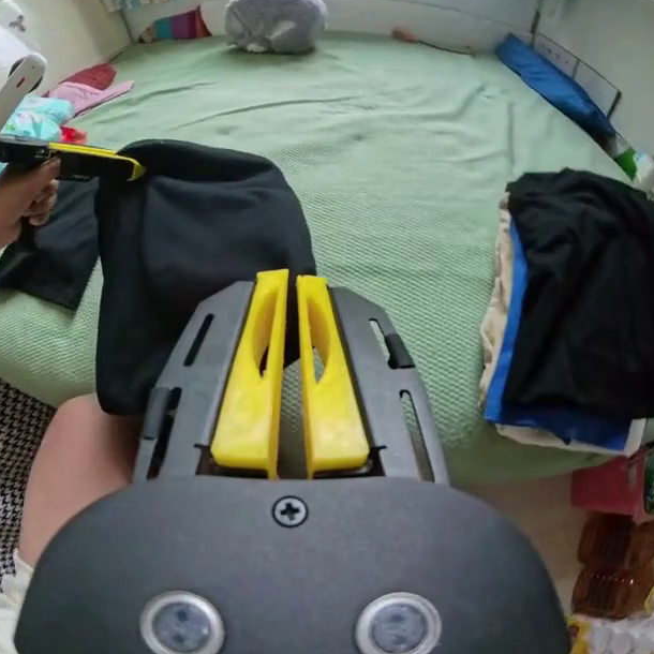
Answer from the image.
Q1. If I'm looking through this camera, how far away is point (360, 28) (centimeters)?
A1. I'd say 95.7 cm.

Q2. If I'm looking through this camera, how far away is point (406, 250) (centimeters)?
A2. It's roughly 40.7 cm from the lens.

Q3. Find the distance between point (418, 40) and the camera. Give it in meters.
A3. Maybe 0.951 m.

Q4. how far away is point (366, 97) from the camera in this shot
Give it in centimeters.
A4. The depth is 64.1 cm.

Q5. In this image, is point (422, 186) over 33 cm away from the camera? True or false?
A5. True

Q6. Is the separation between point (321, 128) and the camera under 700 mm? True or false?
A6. True

